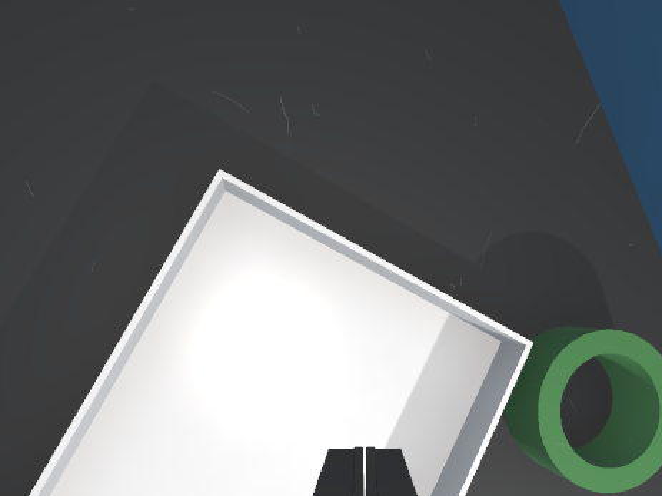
[INFO] fingertip move to the spot at [248, 156] (L/R, U/D, F/B): Left: 0.079m, up: 0.093m and forward: 0.233m
[INFO] the spot at [168, 179] position wrt fingertips: Left: 0.129m, up: 0.078m and forward: 0.218m
[INFO] remaining stroke from fingertips to the roll of tape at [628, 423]: 0.223m
[INFO] jaw tips to the tray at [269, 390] forward along the gripper's pointing direction: 0.196m
[INFO] left or right from the gripper to the tray: Left
